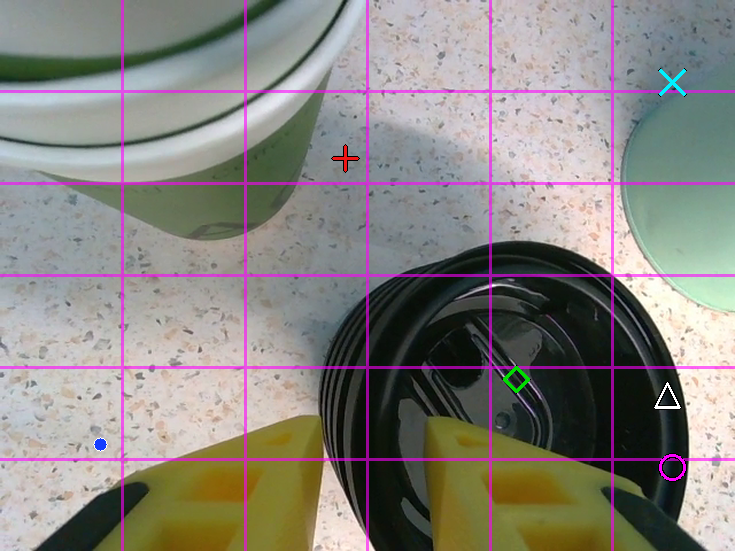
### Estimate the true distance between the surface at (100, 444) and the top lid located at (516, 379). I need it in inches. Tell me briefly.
Somewhere around 5.4 inches.

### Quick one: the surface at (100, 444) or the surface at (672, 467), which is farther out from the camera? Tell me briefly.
The surface at (100, 444) lies farther out.

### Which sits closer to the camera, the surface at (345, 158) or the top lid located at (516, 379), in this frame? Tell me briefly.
The top lid located at (516, 379), I think.

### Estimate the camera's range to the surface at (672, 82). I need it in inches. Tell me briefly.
8.3 inches.

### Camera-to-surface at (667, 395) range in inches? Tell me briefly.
I'd say 4.6 inches.

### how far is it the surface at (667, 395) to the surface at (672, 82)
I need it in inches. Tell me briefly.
roughly 6.6 inches

